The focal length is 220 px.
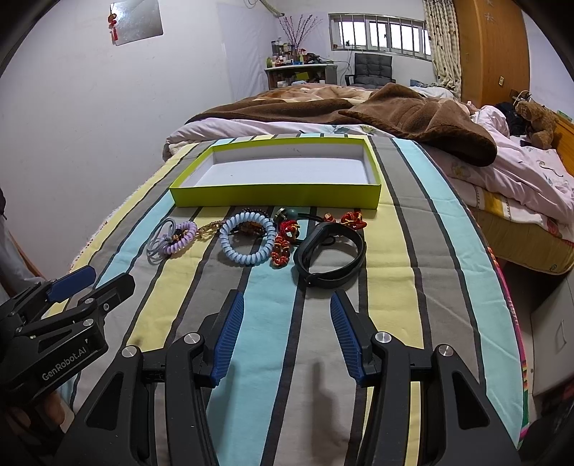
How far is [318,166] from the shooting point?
32.5cm

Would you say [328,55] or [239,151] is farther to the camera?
[328,55]

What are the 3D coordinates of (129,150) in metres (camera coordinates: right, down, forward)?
(-0.973, -0.563, 1.040)

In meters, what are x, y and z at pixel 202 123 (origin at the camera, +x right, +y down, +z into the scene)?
(-0.309, -0.438, 0.702)

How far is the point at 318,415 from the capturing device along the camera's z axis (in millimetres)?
107

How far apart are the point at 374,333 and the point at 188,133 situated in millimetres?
866

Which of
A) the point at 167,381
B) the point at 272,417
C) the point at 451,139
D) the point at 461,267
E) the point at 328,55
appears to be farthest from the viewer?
the point at 328,55

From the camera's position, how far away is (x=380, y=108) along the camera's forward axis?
614mm

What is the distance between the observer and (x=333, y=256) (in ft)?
0.663

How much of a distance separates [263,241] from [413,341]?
16.8cm

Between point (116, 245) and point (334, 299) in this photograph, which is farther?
point (116, 245)

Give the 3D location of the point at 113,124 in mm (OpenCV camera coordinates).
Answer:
(-1015, -685, 863)

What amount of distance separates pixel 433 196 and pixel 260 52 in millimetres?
2593

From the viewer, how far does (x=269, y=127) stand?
2.071ft

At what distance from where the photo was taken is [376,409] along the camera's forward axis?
0.045 metres

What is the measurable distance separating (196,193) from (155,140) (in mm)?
1343

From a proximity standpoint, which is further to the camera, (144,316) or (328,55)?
(328,55)

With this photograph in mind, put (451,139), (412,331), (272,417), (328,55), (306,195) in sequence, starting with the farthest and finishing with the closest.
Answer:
(328,55)
(451,139)
(306,195)
(412,331)
(272,417)

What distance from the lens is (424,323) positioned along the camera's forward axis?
0.460 ft

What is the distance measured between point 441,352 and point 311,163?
319 mm

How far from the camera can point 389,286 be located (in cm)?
17.0

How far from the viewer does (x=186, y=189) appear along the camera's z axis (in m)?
0.268

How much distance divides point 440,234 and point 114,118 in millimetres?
1528
